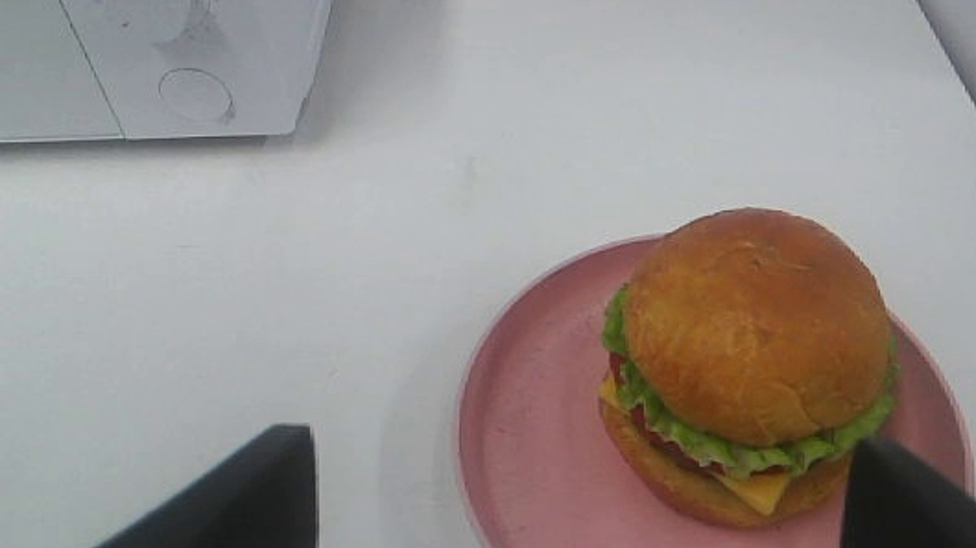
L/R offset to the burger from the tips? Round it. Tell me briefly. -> From here, 0.06 meters to the right.
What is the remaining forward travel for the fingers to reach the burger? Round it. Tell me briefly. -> Looks like 0.18 meters.
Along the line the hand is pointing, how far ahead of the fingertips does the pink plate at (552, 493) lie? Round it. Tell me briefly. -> 0.21 meters from the fingertips.
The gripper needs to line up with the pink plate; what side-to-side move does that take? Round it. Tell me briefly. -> 0.01 meters to the left.
